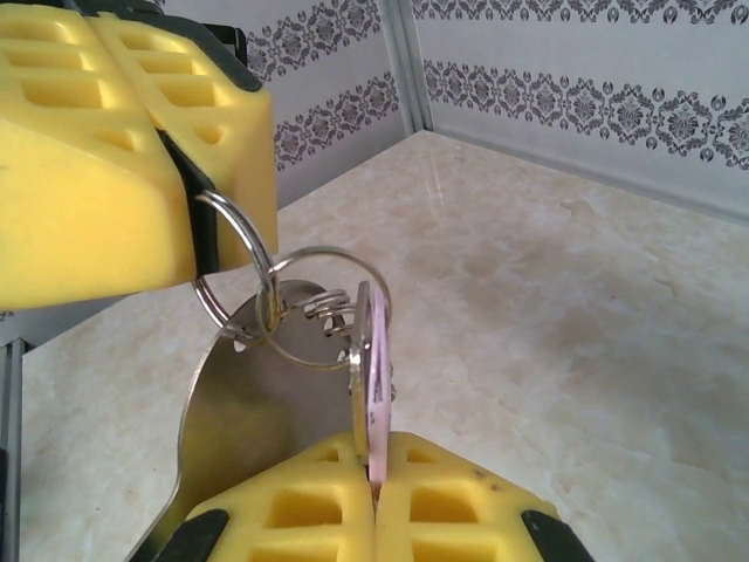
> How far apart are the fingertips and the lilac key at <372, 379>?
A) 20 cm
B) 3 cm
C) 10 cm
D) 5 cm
B) 3 cm
